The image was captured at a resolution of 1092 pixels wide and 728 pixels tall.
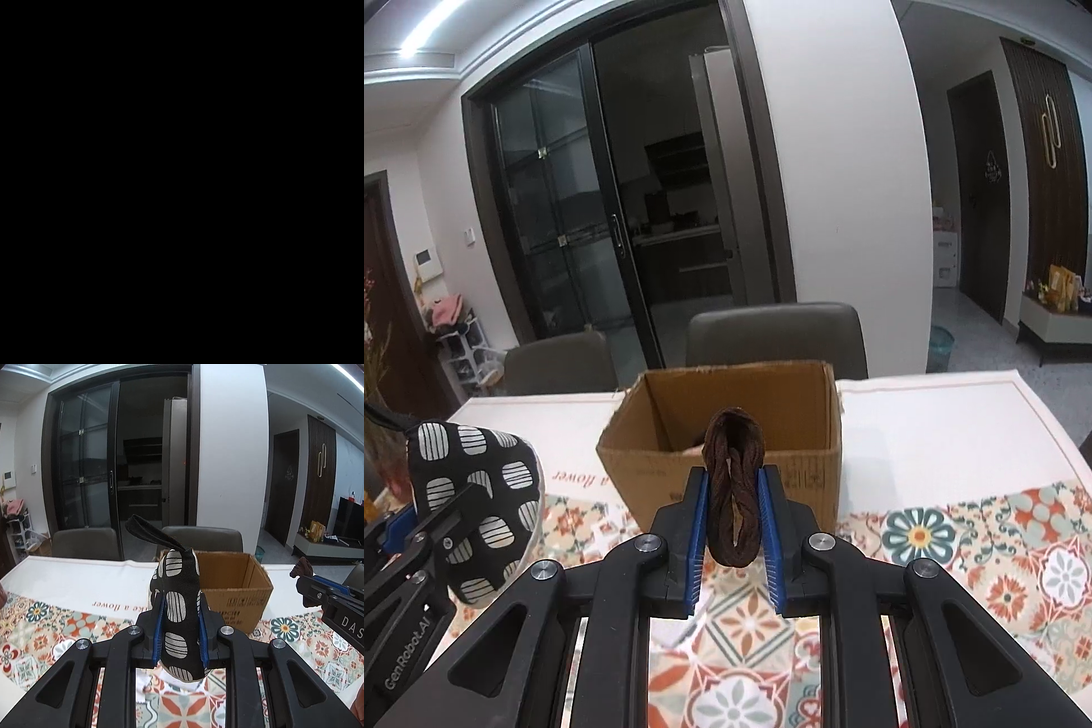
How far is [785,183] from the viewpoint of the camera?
1172 mm

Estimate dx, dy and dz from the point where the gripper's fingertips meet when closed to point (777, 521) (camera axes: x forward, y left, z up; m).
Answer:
(-0.043, -0.010, 0.003)

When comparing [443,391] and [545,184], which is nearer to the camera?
[545,184]

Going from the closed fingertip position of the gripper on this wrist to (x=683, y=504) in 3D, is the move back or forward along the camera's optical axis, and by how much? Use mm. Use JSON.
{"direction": "back", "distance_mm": 33}

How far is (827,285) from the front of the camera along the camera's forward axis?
1341 mm

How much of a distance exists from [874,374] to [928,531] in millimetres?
1275

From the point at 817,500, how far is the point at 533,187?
1.89m

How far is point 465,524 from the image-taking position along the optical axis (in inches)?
4.26

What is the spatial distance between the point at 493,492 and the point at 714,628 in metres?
0.25

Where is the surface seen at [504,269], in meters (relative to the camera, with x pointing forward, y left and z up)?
(1.599, 1.256, 0.554)

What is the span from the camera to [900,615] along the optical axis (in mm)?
56

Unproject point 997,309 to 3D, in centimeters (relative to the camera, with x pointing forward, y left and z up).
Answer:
(219.2, -222.6, 49.5)

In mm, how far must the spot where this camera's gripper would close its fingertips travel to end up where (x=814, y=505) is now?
202

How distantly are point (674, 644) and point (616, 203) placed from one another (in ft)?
5.22

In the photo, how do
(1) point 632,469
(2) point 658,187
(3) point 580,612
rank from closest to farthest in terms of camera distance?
(3) point 580,612 → (1) point 632,469 → (2) point 658,187

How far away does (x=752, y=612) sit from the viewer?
0.903ft

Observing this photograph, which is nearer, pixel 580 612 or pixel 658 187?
pixel 580 612

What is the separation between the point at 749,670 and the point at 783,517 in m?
0.27

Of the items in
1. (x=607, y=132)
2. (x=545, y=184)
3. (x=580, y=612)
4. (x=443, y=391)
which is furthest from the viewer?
(x=443, y=391)

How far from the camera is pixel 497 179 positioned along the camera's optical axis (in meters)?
1.38

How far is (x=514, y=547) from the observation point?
0.13 meters

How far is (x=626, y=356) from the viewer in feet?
6.08

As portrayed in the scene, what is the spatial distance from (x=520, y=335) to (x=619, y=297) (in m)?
0.69

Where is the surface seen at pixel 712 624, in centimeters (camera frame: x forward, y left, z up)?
(26.9, 1.7, -25.5)

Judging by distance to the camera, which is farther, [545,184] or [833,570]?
[545,184]

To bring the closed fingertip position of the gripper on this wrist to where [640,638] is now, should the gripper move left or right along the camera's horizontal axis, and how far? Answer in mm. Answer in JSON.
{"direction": "left", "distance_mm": 20}

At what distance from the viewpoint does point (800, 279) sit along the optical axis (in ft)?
4.44
